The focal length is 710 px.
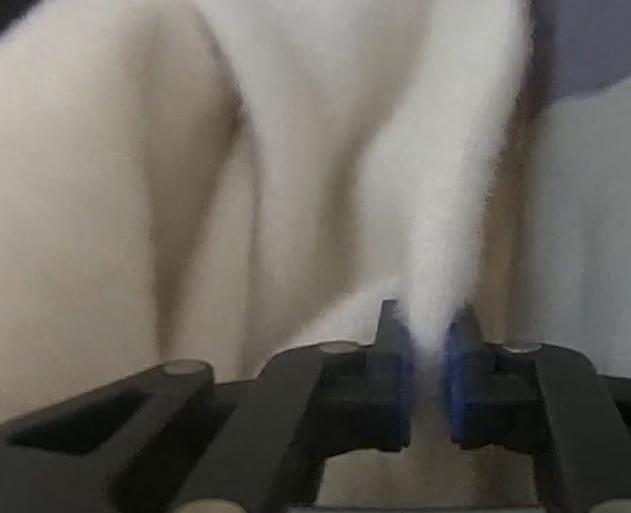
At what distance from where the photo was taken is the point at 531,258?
17.8 cm

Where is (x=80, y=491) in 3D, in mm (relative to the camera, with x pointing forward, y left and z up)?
(67, 24, -24)

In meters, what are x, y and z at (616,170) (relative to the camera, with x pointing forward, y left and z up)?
(0.168, -0.076, 0.021)

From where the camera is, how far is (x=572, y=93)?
190 mm

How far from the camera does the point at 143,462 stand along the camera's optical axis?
0.08 metres

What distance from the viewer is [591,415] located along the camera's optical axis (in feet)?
0.25

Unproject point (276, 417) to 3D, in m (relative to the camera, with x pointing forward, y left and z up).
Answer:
(0.083, 0.005, -0.019)

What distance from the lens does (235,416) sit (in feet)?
0.27

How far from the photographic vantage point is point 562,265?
0.555ft

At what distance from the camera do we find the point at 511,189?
18.8 cm

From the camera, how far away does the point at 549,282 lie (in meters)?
0.17

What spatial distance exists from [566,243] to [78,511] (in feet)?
0.46

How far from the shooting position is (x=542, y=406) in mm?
83
